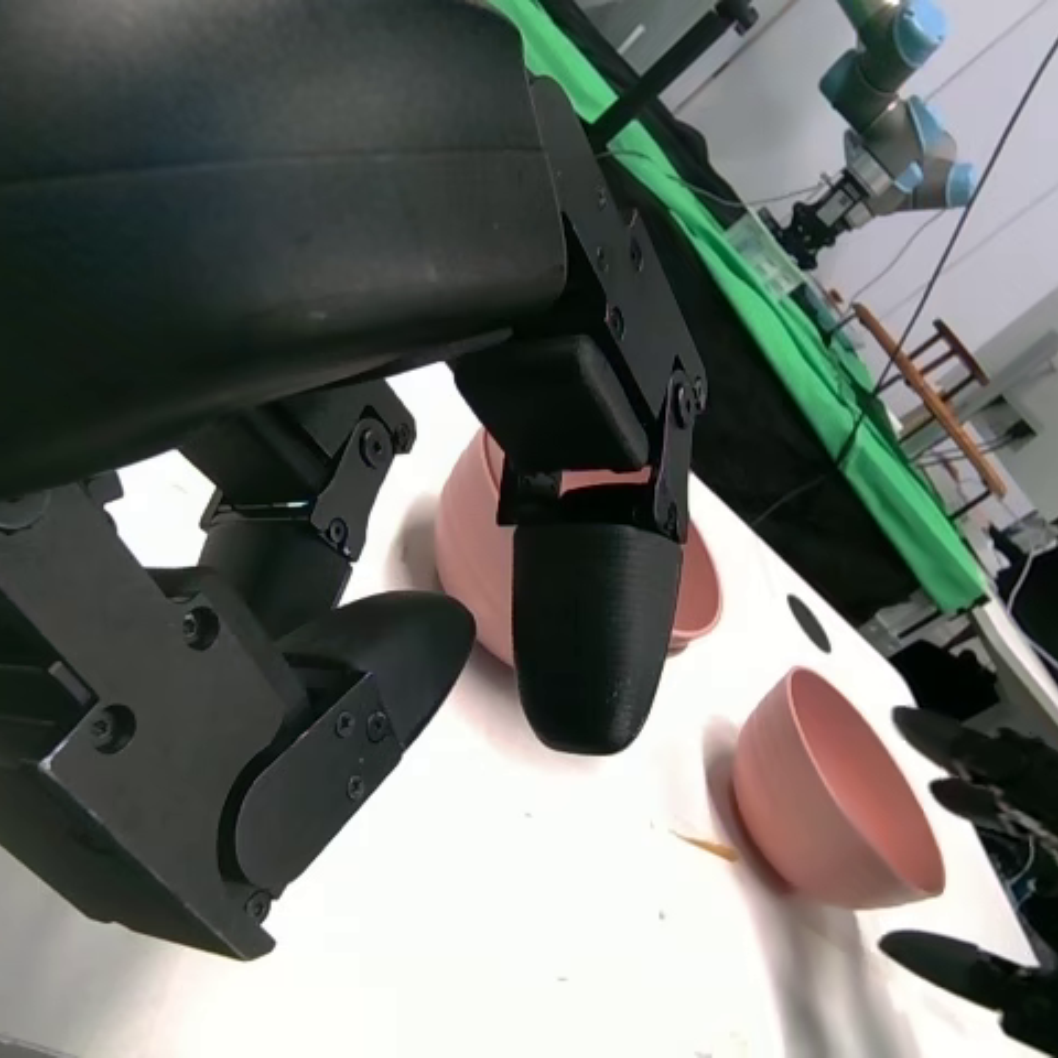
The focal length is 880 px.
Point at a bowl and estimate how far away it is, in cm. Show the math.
Pixel: (832, 814)
Edges: (760, 704), (889, 904)
Size in the image = √((889 - 760)² + (904 - 704)²) = 238 px
Real size ≈ 9.8 cm
Distance from the camera = focal length × real size / size in the image = 880 × 9.8 / 238 = 36.2 cm
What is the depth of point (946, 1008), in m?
0.459
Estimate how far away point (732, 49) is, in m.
1.829
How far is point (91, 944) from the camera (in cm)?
16.9
